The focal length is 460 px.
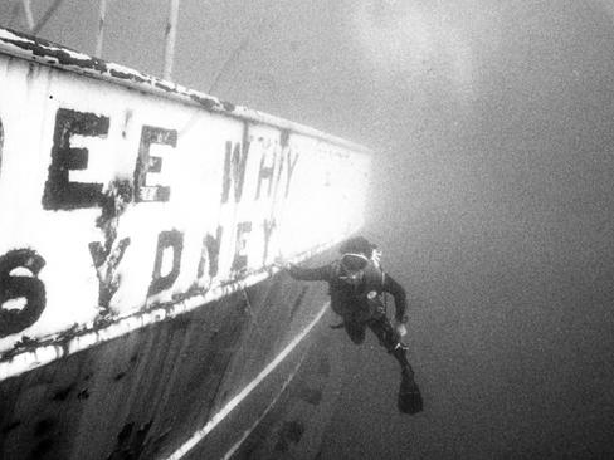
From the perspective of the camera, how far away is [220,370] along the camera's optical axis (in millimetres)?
2747

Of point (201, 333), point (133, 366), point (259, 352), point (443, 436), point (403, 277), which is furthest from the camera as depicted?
point (403, 277)

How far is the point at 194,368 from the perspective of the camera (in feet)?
7.71

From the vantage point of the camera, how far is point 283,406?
16.2 ft

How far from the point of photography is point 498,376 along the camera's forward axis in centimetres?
716

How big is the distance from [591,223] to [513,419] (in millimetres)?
5688

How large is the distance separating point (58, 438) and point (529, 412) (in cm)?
644

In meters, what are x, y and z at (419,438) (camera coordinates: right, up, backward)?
(1.38, -2.57, -5.81)

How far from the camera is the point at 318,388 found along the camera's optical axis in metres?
5.61

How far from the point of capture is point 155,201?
5.40 ft

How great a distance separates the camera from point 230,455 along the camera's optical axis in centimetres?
360

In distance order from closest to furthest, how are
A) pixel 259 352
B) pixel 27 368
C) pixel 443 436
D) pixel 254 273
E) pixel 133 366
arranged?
pixel 27 368 → pixel 133 366 → pixel 254 273 → pixel 259 352 → pixel 443 436

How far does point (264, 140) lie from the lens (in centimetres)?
246

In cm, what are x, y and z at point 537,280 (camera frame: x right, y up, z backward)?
(455, -101, -948)

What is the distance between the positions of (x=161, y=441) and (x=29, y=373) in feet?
4.52

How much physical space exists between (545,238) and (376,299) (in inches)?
309

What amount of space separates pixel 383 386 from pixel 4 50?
6.32 metres

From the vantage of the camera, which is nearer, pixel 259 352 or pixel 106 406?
pixel 106 406

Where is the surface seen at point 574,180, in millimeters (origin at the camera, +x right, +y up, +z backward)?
(5603, 1048, -10132)

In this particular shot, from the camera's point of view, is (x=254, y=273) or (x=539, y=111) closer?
(x=254, y=273)

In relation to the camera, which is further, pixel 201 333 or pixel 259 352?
pixel 259 352

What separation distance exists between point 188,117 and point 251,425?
10.0 ft

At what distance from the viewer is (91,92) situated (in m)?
1.30
